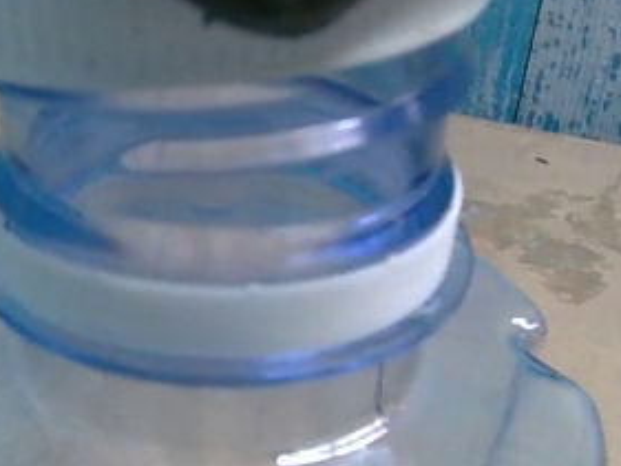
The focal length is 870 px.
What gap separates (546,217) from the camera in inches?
18.47

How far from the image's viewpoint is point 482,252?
42.3cm

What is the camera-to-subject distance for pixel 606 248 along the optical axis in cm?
44.4

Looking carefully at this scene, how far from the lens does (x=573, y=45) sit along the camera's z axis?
62.5 cm

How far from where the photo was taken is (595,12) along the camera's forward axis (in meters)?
0.611

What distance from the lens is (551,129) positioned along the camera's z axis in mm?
654

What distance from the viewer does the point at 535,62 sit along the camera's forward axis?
0.637 m

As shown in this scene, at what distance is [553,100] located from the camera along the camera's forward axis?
64.5cm
